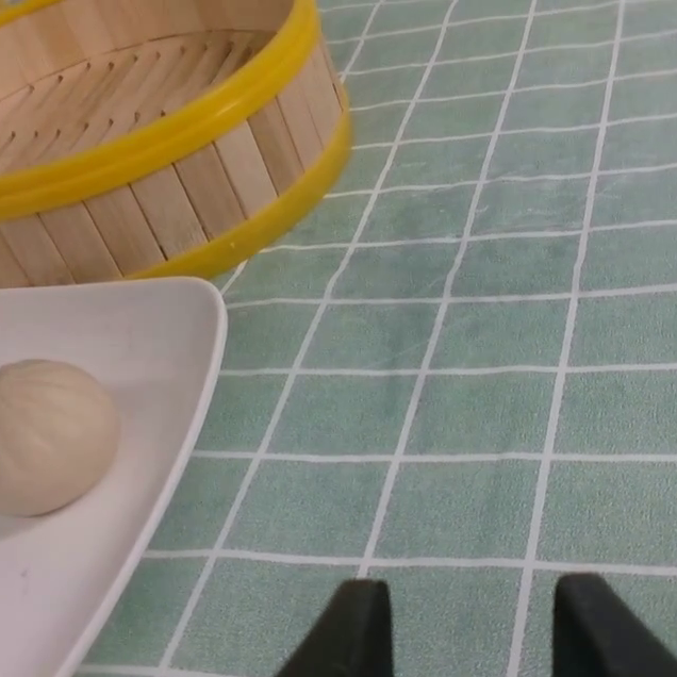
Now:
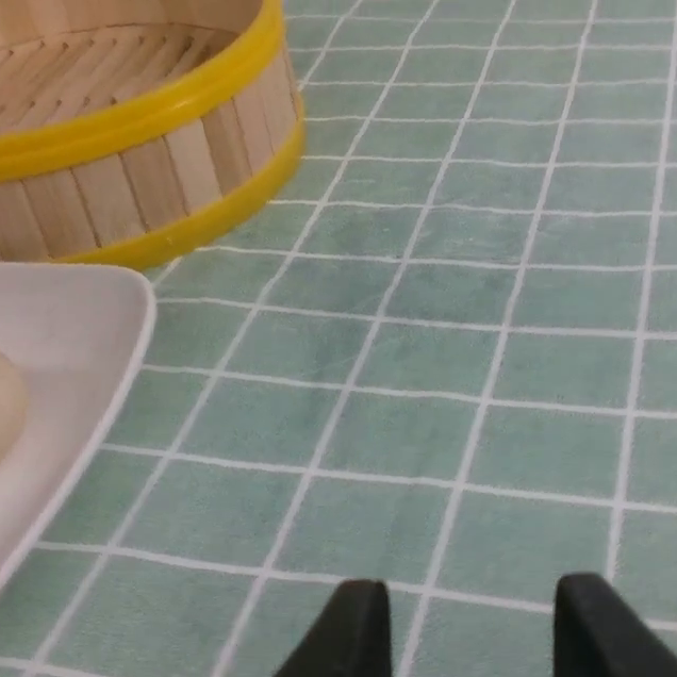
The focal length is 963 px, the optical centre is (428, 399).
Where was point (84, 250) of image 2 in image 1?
[152, 264]
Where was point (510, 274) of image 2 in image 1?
[573, 239]
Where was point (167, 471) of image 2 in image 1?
[259, 471]
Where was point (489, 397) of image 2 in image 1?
[566, 365]
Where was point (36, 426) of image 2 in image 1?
[128, 440]
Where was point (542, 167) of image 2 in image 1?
[594, 128]
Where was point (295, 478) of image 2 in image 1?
[383, 466]
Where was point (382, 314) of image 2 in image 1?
[448, 295]
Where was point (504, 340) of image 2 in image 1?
[574, 306]
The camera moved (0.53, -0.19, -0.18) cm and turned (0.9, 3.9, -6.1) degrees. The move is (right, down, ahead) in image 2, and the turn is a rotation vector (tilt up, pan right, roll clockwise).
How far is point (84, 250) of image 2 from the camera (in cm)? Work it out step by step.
Same point in image 1: (152, 264)
Lens distortion: small
With the camera's turn undone = (152, 264) rotated by (-0.9, -3.9, 6.1) degrees = (96, 244)
Disparity in x = 96 - 84 = 12 px
Pixels from centre = 96 - 428 = -332 px
Depth = (focal length × move right - pixels from centre × move ahead) / disparity = (963 × 0.53 - (-332) × (-0.18)) / 12 = (510.39 - 59.76) / 12 = 450.63 / 12 = 37.6 cm
